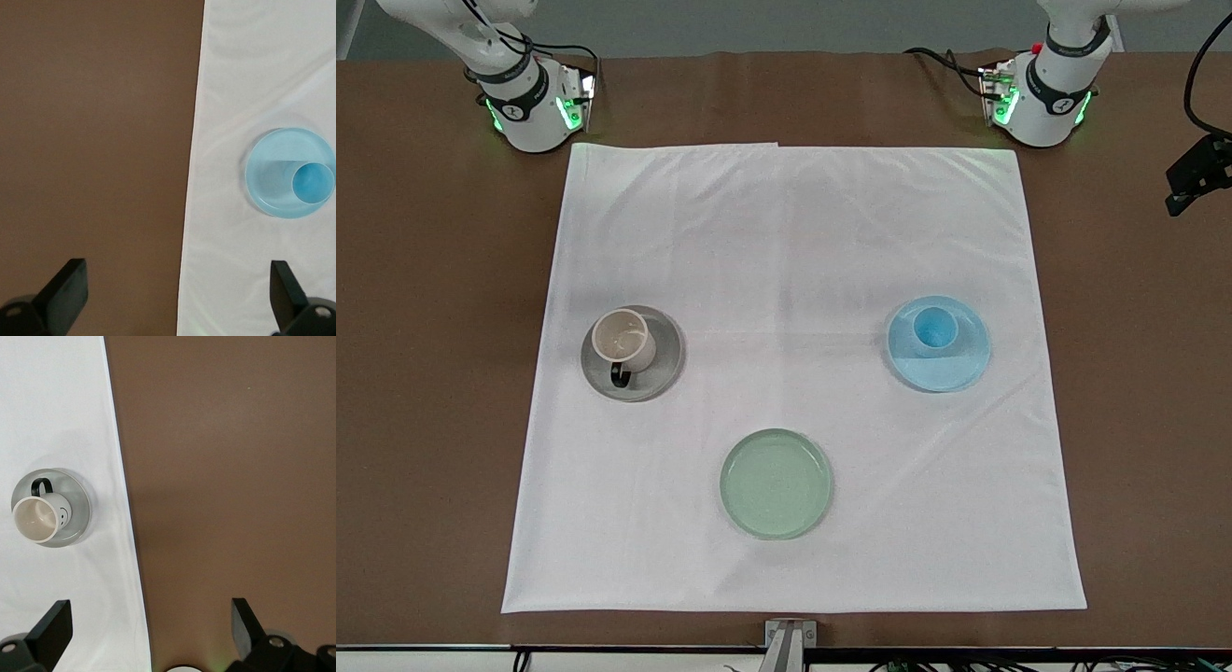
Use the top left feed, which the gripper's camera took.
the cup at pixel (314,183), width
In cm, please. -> 7.2
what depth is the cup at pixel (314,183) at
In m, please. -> 0.584
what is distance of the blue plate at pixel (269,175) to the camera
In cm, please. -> 63.4
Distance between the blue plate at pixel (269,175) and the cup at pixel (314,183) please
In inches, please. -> 3.5
